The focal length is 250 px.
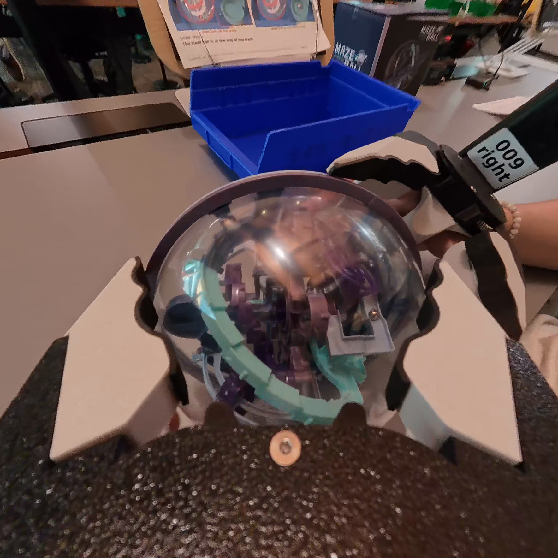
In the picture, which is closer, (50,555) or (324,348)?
(50,555)

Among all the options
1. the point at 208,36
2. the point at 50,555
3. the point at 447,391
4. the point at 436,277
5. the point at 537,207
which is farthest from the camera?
the point at 208,36

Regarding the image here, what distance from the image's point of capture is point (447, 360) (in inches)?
2.79

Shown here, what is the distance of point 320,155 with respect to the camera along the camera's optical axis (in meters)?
0.346

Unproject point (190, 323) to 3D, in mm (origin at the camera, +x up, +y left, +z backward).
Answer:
(-21, 42, -124)

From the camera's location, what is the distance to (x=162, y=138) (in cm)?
44.3

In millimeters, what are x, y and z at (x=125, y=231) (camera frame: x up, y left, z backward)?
(57, 183, -309)

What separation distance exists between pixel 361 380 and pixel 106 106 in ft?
2.136

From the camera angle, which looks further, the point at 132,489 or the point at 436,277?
the point at 436,277

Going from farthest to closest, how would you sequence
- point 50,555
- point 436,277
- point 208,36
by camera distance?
1. point 208,36
2. point 436,277
3. point 50,555

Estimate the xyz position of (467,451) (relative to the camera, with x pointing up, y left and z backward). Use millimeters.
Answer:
(-36, -40, -53)

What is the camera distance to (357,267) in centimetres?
12.1

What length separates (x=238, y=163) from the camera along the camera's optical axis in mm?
336

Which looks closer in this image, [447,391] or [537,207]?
[447,391]

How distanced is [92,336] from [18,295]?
9.89 inches

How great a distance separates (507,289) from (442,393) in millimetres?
115

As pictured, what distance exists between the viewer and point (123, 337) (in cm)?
8.0

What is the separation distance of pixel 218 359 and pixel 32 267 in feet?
0.887

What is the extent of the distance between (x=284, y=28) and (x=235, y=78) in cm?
13.5

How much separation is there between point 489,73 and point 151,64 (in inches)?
119.54

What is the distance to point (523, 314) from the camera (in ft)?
0.420

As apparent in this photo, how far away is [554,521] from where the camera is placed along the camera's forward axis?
0.043 meters

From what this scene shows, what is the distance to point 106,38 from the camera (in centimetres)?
127.0
